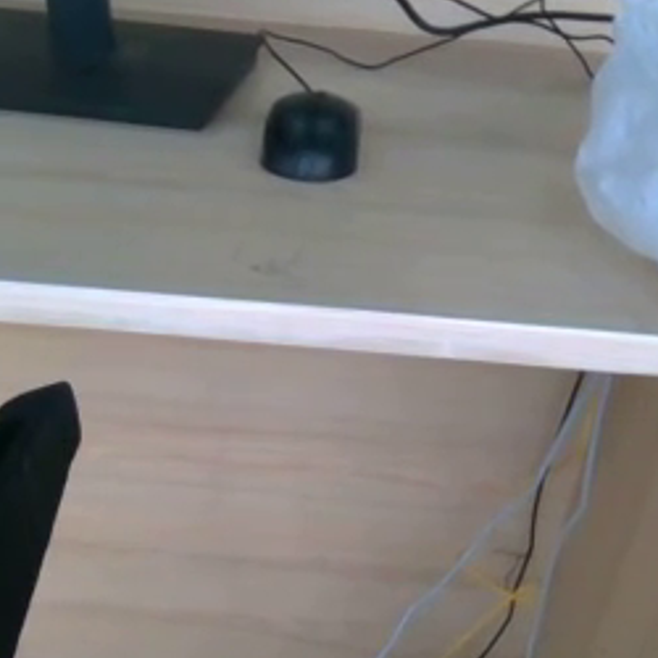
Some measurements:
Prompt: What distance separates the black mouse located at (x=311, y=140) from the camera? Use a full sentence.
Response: The camera sees the black mouse located at (x=311, y=140) at a depth of 44.1 centimetres.

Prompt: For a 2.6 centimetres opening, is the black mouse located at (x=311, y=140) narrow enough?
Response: no

